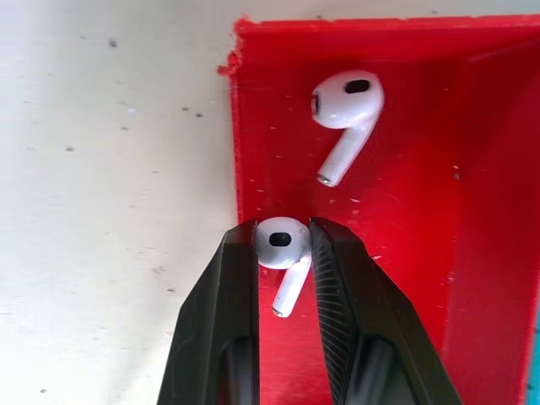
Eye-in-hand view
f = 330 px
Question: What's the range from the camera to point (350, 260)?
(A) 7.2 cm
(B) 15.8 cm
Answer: (A) 7.2 cm

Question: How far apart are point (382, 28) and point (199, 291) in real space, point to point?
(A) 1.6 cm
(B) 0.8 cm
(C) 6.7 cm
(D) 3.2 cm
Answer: (C) 6.7 cm

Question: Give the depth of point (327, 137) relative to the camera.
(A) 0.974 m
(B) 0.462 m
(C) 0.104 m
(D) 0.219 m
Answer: (C) 0.104 m

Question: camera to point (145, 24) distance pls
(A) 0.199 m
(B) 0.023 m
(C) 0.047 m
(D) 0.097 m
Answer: (D) 0.097 m

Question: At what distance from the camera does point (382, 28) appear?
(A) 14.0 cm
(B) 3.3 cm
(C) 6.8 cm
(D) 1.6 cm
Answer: (C) 6.8 cm

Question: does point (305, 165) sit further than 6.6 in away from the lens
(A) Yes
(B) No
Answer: (B) No

